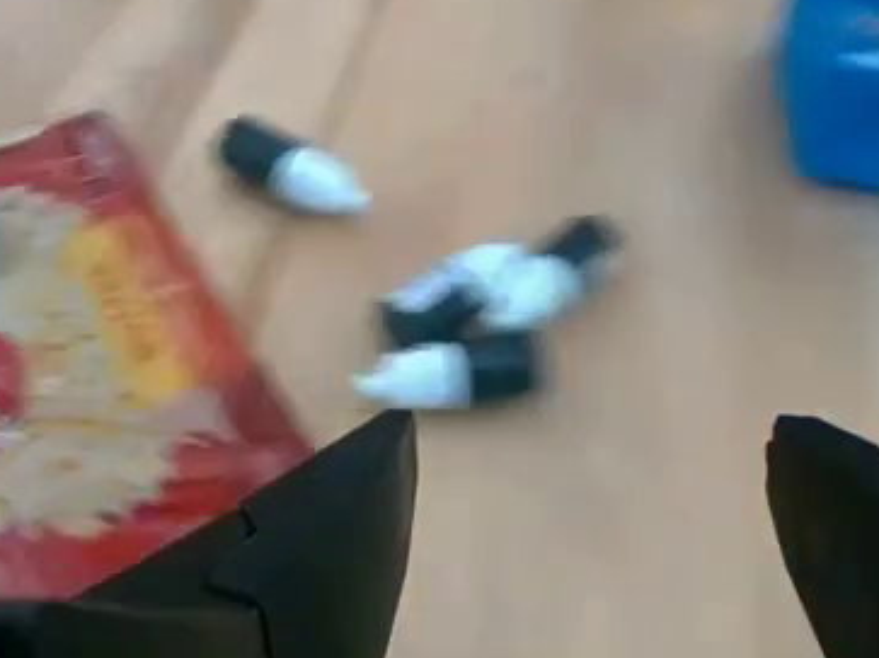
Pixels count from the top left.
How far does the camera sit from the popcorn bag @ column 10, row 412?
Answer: Approximately 176 mm.
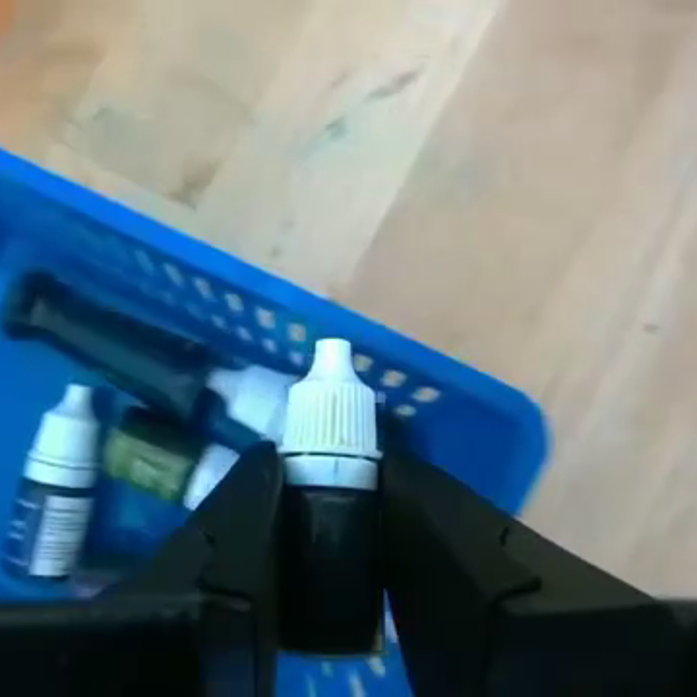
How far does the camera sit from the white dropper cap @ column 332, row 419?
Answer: Approximately 96 mm.
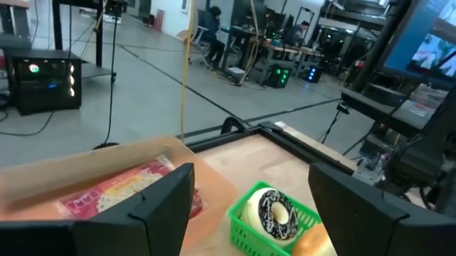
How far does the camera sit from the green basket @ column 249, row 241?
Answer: Approximately 314 mm.
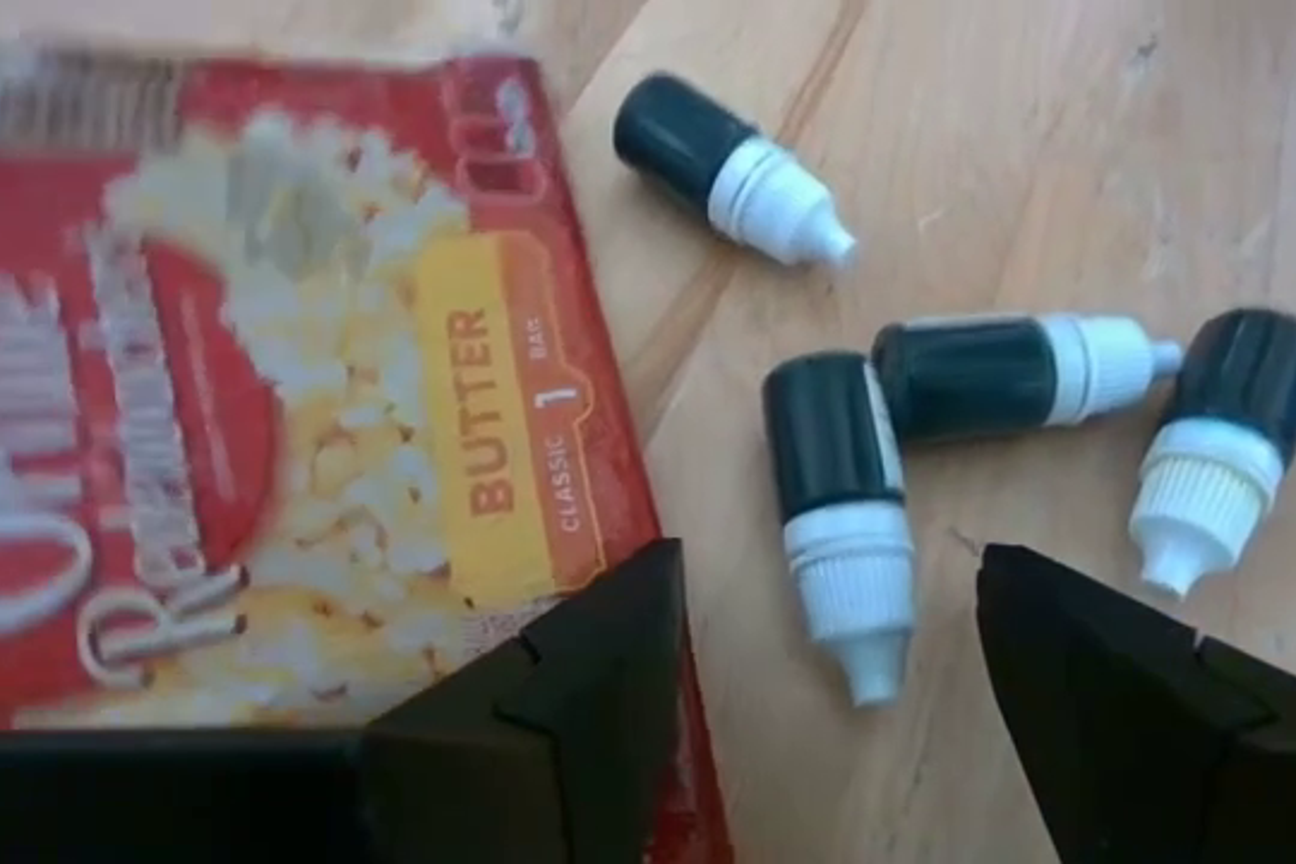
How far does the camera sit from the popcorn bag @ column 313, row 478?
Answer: Approximately 98 mm.
